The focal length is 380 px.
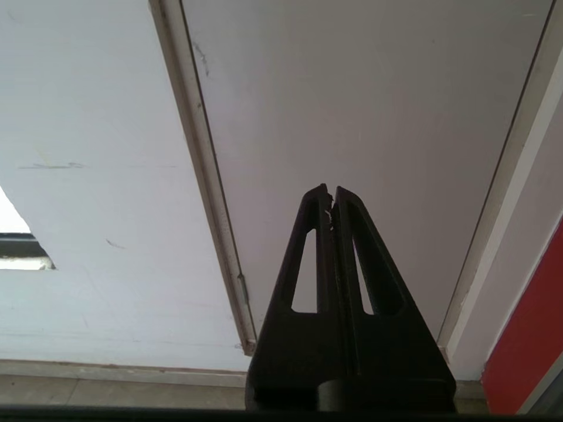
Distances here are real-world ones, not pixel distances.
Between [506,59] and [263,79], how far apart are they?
362 mm

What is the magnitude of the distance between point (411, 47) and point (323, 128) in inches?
7.15

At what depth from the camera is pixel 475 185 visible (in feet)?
2.246

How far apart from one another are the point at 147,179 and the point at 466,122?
1.859ft

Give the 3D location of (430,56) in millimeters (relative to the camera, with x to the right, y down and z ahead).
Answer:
(219, -226, 552)

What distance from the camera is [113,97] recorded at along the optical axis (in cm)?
62.4

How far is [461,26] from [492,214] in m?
0.363

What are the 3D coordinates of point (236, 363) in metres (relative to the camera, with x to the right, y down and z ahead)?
(-0.133, 0.453, 1.135)

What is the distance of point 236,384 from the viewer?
1.188 m

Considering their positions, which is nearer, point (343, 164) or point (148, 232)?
point (343, 164)

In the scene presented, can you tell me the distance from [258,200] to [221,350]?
54.6 cm

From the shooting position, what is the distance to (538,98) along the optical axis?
56.8cm

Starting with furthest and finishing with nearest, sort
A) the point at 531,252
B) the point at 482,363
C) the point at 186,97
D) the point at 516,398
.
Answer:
the point at 482,363
the point at 516,398
the point at 531,252
the point at 186,97

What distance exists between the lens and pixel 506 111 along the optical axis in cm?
58.9

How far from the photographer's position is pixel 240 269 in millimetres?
906

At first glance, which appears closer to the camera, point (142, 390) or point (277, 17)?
point (277, 17)

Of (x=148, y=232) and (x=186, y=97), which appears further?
(x=148, y=232)

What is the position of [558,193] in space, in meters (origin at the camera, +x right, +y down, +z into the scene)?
(0.475, -0.031, 0.632)

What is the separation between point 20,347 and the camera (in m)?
1.213

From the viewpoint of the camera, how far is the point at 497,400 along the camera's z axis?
0.921 metres

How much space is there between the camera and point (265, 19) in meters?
0.549

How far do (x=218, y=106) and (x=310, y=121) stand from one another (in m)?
0.155

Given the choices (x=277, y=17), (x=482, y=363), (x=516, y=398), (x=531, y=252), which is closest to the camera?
(x=277, y=17)
